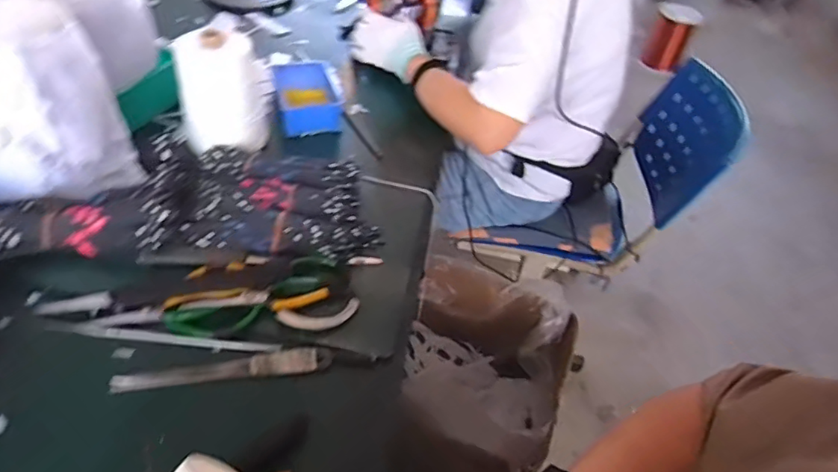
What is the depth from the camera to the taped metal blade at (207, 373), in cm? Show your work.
Opposite edges: (109, 380), (332, 357)
Physical span parallel to the image plane ≈ 22.7 cm
Span in pixels = √((332 − 109)² + (380 − 357)²) = 224 px
Focal length ≈ 540 px
Distance from the camera = focal length × physical span ÷ span in pixels = 540 × 22.7 ÷ 224 = 54.7 cm
